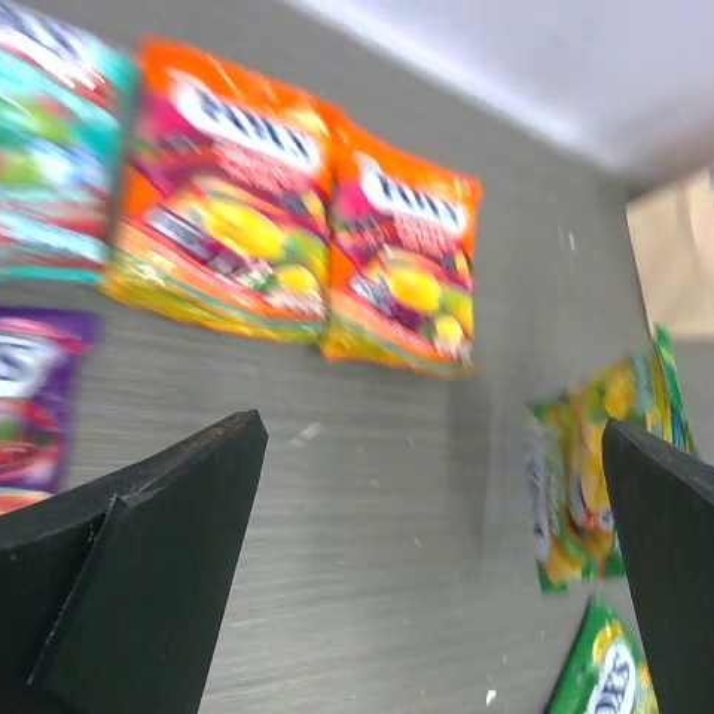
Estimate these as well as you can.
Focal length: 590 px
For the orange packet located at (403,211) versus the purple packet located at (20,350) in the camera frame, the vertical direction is up.
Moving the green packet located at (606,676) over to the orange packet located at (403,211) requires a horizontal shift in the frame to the left.
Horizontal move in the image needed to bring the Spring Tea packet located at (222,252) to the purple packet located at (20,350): left.
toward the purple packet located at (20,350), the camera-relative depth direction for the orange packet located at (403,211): closer
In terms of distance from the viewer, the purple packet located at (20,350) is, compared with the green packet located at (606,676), closer.
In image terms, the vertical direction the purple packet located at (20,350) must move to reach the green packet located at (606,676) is down.
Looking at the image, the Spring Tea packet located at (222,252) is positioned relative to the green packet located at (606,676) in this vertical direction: up.
